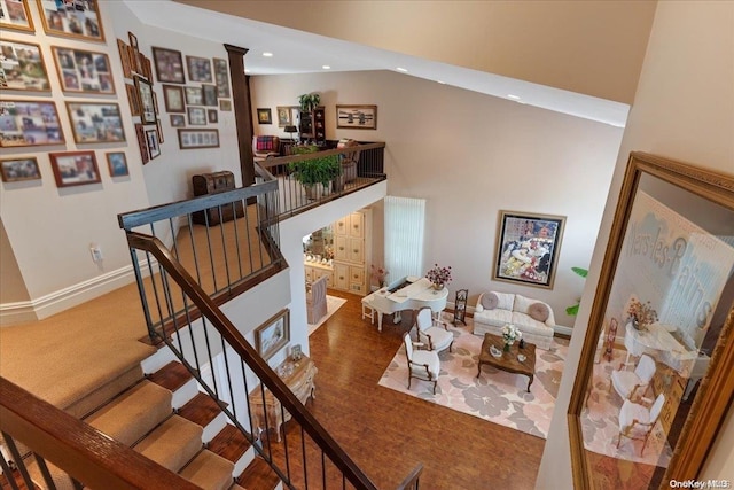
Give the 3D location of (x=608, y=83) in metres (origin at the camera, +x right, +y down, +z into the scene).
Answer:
(1.14, -0.76, 1.62)

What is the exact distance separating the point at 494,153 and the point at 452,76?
3.84 m

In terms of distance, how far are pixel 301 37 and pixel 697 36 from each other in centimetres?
273

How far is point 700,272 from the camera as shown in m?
0.91

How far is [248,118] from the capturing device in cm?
548

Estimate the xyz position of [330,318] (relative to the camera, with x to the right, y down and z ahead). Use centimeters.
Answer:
(-80, 163, 765)

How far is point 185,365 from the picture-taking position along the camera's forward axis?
225 centimetres

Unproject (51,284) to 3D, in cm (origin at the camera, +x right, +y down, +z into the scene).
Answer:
(-247, 31, 269)

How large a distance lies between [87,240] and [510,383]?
20.0 feet

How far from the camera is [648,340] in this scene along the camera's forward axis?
3.76ft

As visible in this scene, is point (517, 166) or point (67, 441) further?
point (517, 166)

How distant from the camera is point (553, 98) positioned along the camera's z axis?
293cm

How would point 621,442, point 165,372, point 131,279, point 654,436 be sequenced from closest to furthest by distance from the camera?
point 654,436, point 621,442, point 165,372, point 131,279

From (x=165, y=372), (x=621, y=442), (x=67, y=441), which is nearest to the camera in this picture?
(x=67, y=441)

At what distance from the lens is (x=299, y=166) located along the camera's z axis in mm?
5316

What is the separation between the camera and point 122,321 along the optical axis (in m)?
2.59

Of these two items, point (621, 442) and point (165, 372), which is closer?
point (621, 442)

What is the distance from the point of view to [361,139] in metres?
7.98

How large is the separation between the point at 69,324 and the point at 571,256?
758 cm

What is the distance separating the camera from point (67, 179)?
2.68m

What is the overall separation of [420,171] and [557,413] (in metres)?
6.14

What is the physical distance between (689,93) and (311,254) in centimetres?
849
